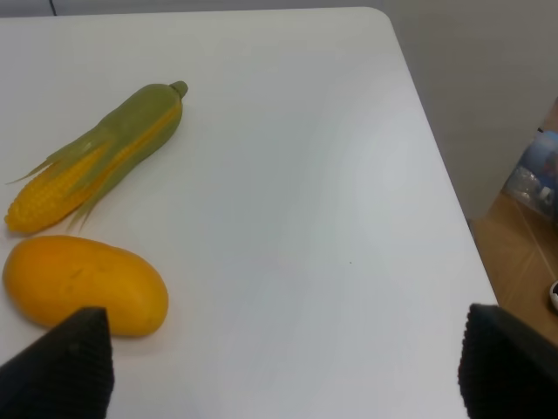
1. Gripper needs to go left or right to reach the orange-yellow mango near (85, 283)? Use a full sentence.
To grasp the orange-yellow mango near (85, 283), the jaws have to slide left.
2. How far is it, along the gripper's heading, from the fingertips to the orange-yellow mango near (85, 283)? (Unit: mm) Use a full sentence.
Depth-wise, along the approach, the orange-yellow mango near (85, 283) lies in front of the fingers by 212 millimeters.
